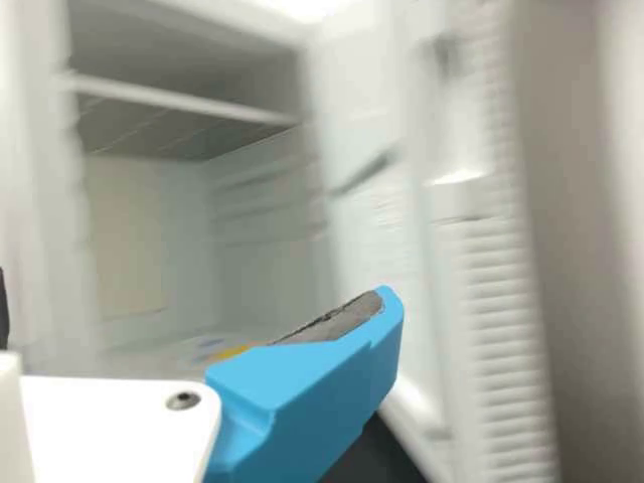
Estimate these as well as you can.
> Could you estimate how far the point at (140, 274) is from the camera?
a) 0.296 metres
b) 1.368 metres
c) 0.137 metres
d) 0.636 metres
d
> Could you estimate how far the point at (198, 91) is from the camera?
a) 0.571 metres
b) 0.820 metres
c) 1.179 metres
d) 0.397 metres
a
> Could you estimate how far the point at (237, 26) is from the camera?
a) 2.140 metres
b) 0.207 metres
c) 0.451 metres
d) 0.982 metres
c
> Could you estimate how far the point at (202, 282) is from the camera?
a) 0.691 metres
b) 0.430 metres
a
> Could you estimate how far the point at (321, 115) is from the camera?
a) 1.027 metres
b) 0.496 metres
c) 2.126 metres
d) 0.239 metres
b
